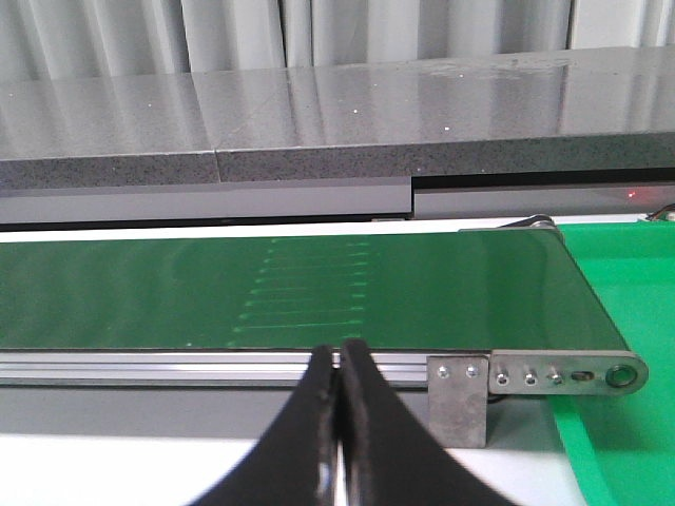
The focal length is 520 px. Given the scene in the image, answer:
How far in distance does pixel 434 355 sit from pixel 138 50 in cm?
117.6

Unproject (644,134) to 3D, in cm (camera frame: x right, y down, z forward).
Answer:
(31.8, -10.9, 53.6)

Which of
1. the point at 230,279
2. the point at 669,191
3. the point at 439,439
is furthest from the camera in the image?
the point at 669,191

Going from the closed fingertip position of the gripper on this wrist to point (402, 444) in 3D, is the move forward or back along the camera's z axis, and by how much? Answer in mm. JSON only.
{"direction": "back", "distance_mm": 42}

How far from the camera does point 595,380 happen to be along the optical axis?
11.22 inches

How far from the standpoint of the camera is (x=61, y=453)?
0.340m

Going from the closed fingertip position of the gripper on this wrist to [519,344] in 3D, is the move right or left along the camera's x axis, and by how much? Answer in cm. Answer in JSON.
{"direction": "right", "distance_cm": 10.1}

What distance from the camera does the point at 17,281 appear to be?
403 millimetres

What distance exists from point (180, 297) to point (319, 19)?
912 millimetres

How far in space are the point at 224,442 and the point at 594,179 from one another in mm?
478

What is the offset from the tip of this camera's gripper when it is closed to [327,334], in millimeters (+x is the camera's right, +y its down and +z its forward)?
(-7, 25, 199)

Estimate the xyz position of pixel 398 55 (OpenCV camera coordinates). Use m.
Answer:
(0.141, -0.410, 1.152)

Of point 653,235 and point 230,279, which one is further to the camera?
point 653,235

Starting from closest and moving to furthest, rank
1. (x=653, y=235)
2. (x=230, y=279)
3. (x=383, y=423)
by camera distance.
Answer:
(x=383, y=423), (x=230, y=279), (x=653, y=235)

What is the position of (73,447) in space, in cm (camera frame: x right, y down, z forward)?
(-17.1, 13.6, 34.4)

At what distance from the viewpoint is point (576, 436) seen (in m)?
0.285

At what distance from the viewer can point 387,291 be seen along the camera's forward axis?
353 mm

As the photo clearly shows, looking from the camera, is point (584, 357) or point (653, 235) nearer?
point (584, 357)

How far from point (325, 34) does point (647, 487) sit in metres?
1.044

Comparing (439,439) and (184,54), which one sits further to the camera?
(184,54)

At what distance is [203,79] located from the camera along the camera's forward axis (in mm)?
1085

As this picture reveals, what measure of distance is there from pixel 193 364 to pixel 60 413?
0.434 ft

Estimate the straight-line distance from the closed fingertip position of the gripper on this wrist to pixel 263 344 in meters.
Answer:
0.203

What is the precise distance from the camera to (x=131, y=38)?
3.958 feet

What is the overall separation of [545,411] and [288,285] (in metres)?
0.190

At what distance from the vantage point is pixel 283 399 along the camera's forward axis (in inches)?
14.52

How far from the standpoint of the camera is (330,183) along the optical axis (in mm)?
607
